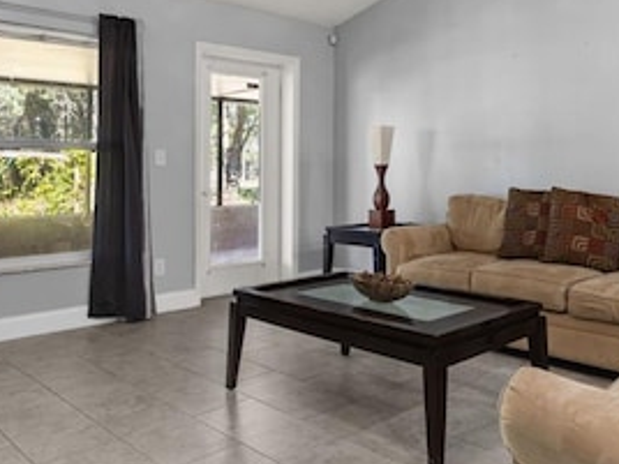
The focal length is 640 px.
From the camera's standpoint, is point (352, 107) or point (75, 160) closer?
point (75, 160)

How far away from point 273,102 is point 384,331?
3536 millimetres

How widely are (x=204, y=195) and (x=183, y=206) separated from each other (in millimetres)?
189

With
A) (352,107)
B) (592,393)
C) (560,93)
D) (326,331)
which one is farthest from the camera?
(352,107)

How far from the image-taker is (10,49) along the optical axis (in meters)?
4.28

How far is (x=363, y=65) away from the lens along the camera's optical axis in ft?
18.1

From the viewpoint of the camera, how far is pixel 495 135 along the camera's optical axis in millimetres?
4502

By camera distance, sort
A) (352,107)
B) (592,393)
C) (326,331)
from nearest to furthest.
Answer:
(592,393) → (326,331) → (352,107)

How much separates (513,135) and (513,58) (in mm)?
548

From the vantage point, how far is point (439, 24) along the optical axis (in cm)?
483

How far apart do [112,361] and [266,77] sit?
9.15ft

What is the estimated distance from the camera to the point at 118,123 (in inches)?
178

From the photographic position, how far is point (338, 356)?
3.69 meters

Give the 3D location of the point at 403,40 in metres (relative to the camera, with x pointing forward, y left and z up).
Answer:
(5.14, -0.80, 1.61)

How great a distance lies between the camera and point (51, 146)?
447cm

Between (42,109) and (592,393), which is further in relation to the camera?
(42,109)

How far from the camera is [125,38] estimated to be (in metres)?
4.49

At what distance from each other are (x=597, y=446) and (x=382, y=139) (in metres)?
4.00

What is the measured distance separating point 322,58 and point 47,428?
153 inches

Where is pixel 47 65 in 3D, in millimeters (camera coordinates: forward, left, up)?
(4427, 1709, 1133)

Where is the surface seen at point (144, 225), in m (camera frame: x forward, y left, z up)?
(4.64, 1.10, 0.08)

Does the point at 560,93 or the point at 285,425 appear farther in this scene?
the point at 560,93

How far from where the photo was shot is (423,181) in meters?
5.04
